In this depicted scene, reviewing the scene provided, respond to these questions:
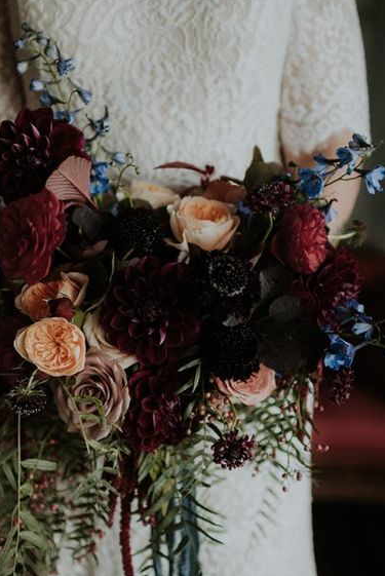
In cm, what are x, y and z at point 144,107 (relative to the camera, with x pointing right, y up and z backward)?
(-8, 31, -135)

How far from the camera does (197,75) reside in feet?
4.44

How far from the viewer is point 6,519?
1.08 metres

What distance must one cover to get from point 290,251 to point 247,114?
0.50m

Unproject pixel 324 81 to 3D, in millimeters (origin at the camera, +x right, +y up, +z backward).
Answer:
(225, 352, -1362)

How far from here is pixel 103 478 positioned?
3.64 feet

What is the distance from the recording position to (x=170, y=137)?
1357mm

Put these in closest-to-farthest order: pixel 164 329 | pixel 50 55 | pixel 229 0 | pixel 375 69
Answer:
1. pixel 164 329
2. pixel 50 55
3. pixel 229 0
4. pixel 375 69

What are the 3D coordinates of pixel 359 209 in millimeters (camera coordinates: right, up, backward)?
(834, 389, -3972)

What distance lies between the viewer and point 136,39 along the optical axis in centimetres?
135

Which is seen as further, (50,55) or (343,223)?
(343,223)

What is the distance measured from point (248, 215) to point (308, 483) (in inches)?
27.3

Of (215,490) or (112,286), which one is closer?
(112,286)

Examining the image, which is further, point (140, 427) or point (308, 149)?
point (308, 149)

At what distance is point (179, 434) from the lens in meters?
1.01

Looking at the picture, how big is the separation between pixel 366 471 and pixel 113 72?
77.2 inches

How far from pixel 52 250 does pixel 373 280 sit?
97.9 inches

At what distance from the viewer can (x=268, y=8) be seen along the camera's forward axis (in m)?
1.35

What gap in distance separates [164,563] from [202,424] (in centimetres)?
41

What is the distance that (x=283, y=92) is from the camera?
4.68 ft

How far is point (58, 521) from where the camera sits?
115 centimetres

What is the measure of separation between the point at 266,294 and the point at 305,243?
8 cm

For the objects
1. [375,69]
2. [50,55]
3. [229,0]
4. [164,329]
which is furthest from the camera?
[375,69]
